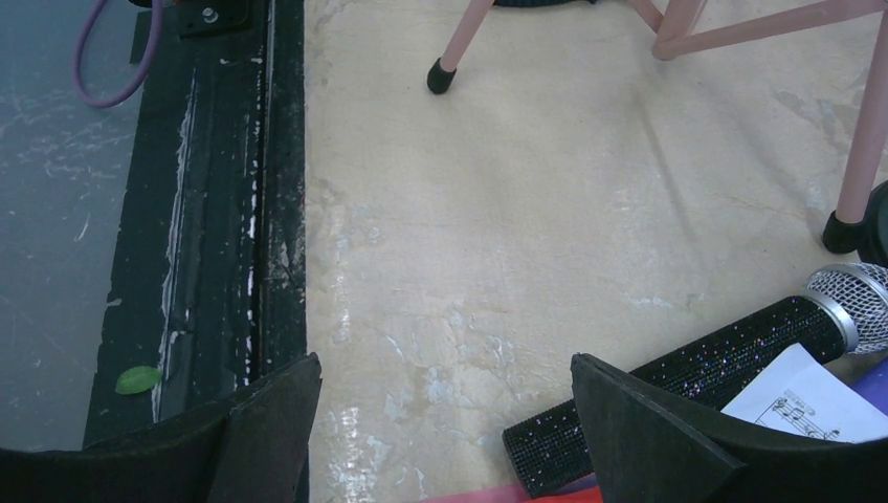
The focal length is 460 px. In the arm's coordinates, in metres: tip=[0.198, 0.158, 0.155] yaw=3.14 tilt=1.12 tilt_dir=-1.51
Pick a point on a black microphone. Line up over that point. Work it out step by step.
Black microphone: pixel (830, 319)
Where the gripper would land: (475, 403)
Offset right in the picture ≈ 0.191 m
Offset up in the picture ≈ 0.035 m
Picture right, in the arm's axes = (cos(yaw), sin(yaw)) = (cos(3.14), sin(3.14)) = (-1.000, 0.002)
Picture up, in the arm's axes = (-sin(yaw), cos(yaw)) = (-0.002, -1.000)
Move = offset right × picture right + offset up × picture up = 0.191 × (-1.000, 0.002) + 0.035 × (-0.002, -1.000) = (-0.191, -0.035) m
New position = tip + move = (0.198, 0.158) + (-0.191, -0.035) = (0.007, 0.123) m
Length of the move = √((-0.191)² + (-0.035)²) = 0.194 m
Lined up already (within 0.02 m)? 0.194 ≥ 0.02, so no
